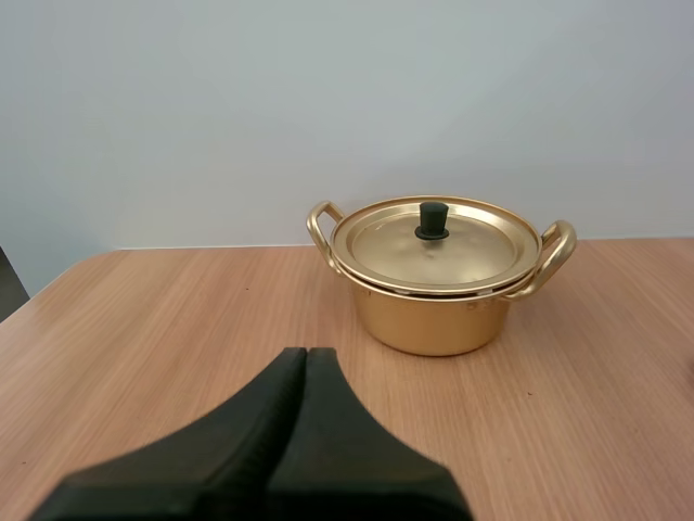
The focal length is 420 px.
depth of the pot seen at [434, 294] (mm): 282
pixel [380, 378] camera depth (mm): 310
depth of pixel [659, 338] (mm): 332
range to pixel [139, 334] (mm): 369
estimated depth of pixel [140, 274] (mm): 464
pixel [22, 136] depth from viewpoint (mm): 456
